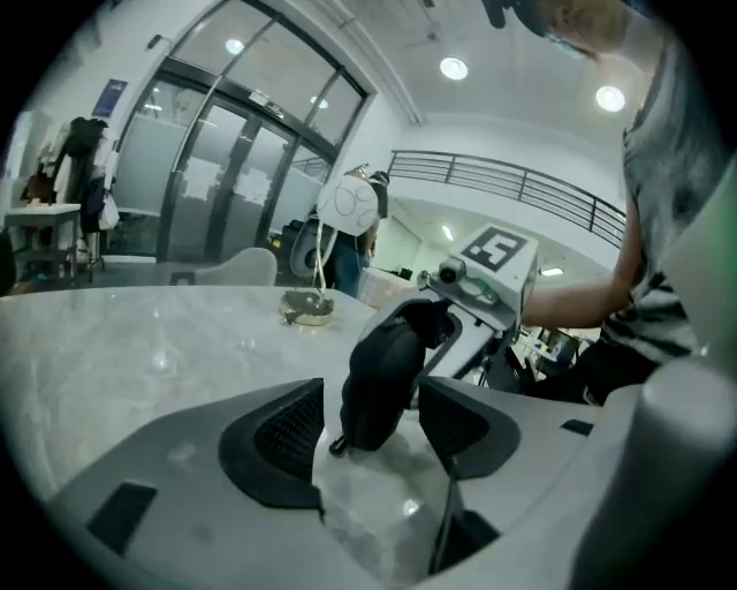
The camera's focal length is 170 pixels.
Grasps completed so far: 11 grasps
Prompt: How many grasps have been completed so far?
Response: 11 grasps

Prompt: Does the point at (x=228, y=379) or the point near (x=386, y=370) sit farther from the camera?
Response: point at (x=228, y=379)

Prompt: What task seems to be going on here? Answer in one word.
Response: Grasping

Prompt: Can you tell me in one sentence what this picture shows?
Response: A gripper's jaws are around a dark object above a pale marbled tabletop, with a person holding another device bearing a square marker on the right and glass doors and a railed balcony in the background.

